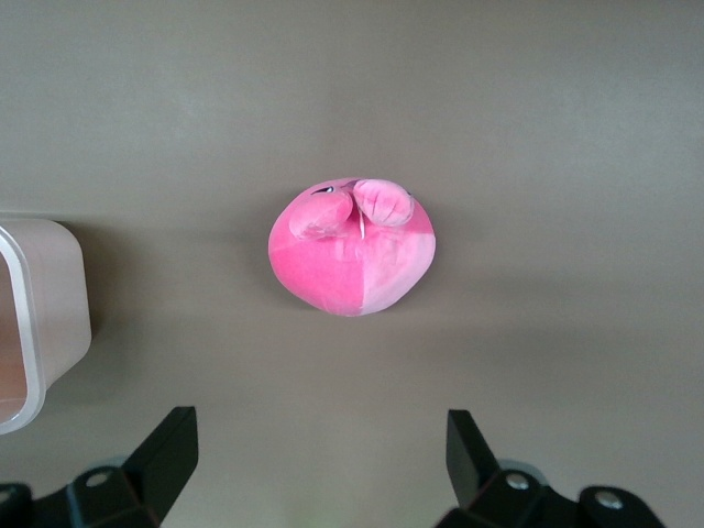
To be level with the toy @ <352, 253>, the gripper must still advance 25 cm.
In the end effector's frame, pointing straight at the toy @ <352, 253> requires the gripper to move up.
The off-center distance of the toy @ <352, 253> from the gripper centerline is 1 cm to the right.
